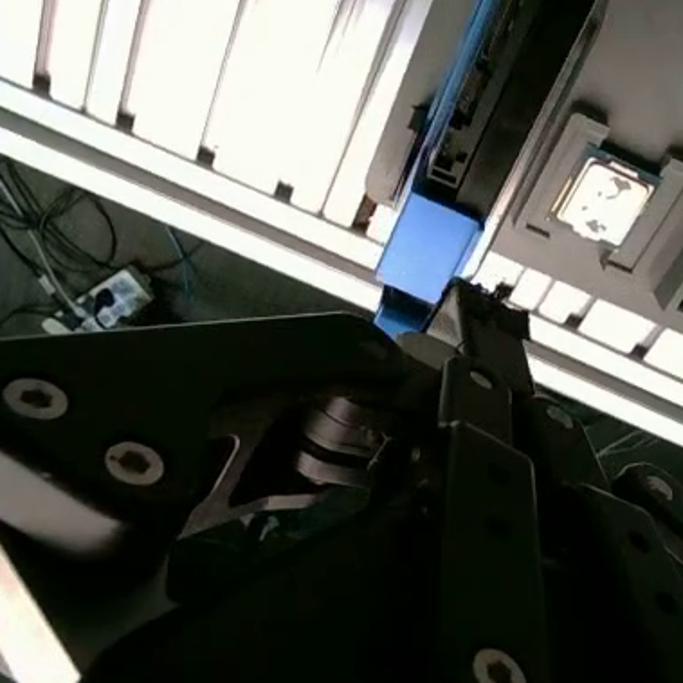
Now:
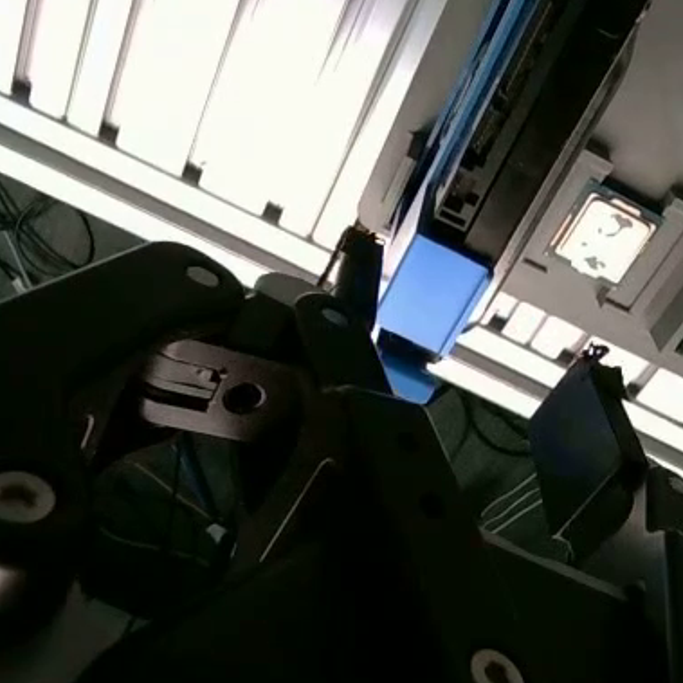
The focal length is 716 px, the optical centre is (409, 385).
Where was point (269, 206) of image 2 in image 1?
[280, 185]
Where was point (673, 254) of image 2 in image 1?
[672, 215]
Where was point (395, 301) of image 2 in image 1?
[394, 258]
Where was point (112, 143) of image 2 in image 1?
[129, 131]
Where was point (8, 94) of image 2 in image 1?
[29, 88]
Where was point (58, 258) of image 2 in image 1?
[82, 255]
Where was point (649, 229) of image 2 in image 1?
[647, 191]
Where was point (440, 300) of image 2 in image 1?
[435, 255]
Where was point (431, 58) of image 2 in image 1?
[429, 33]
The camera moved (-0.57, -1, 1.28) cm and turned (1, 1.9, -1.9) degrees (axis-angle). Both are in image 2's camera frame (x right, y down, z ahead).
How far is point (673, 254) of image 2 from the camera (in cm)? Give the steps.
In image 1: (672, 215)
Lens distortion: small
Corrected for the turn = (672, 215) rotated by (-1, -1.9, 1.9) degrees = (650, 238)
Parallax in x = 650 − 673 = -23 px
Pixels from centre = 650 − 409 = 241 px
Depth = (focal length × move right − pixels from centre × move ahead) ÷ parallax = (716 × (-0.57) − 241 × 1.28) ÷ (-23) = (-408.12 − 308.48) ÷ (-23) = -716.6 ÷ (-23) = 31.2 cm
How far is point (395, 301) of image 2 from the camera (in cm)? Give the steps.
In image 1: (394, 258)
Lens distortion: small
Corrected for the turn = (394, 258) rotated by (-1, -1.9, 1.9) degrees = (374, 270)
Parallax in y = 270 − 301 = -31 px
Pixels from centre = 270 − 385 = -115 px
Depth = (focal length × move down − pixels from centre × move ahead) ÷ parallax = (716 × (-1) − (-115) × 1.28) ÷ (-31) = (-716 − (-147.2)) ÷ (-31) = -568.8 ÷ (-31) = 18.3 cm
